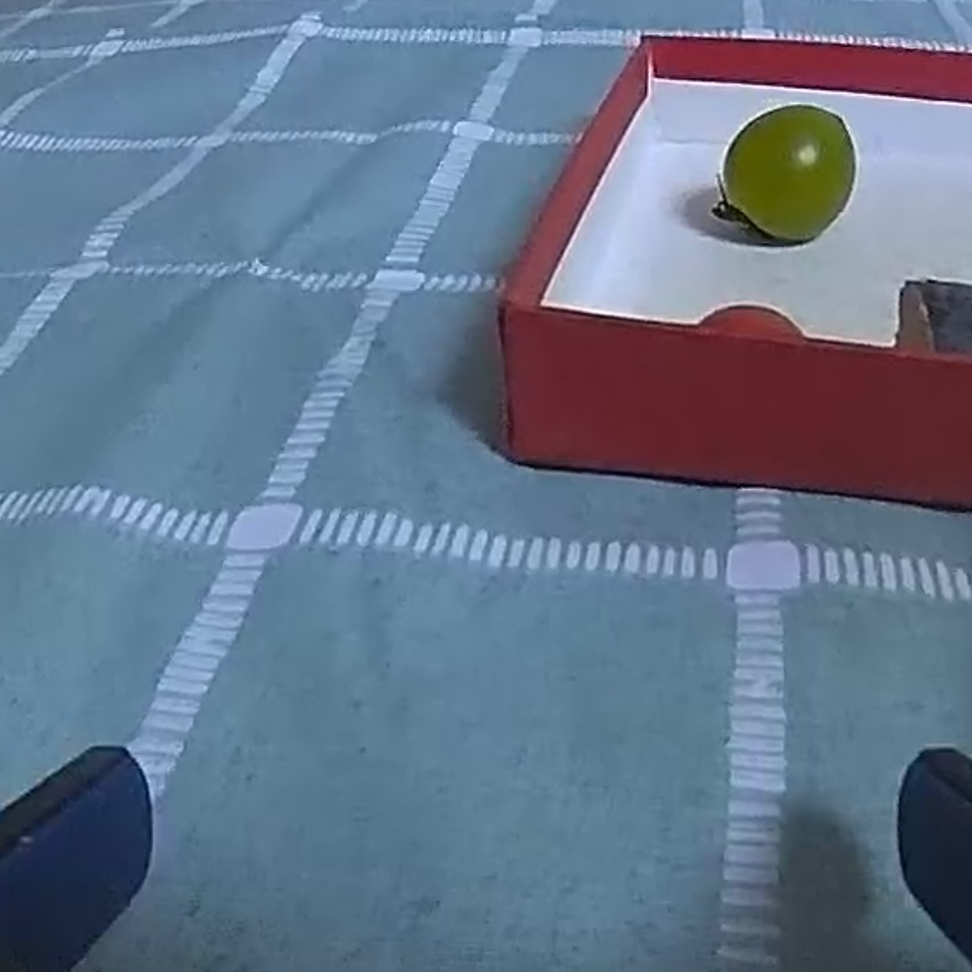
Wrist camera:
Prompt: How wide does the hand have to open to take the green fruit at x=788, y=162?
1) 0.018 m
2) 0.010 m
3) 0.032 m
4) 0.057 m
Response: 3

Prompt: At what distance from the camera does the green fruit at x=788, y=162 appear?
1) 0.602 m
2) 0.155 m
3) 0.305 m
Response: 3

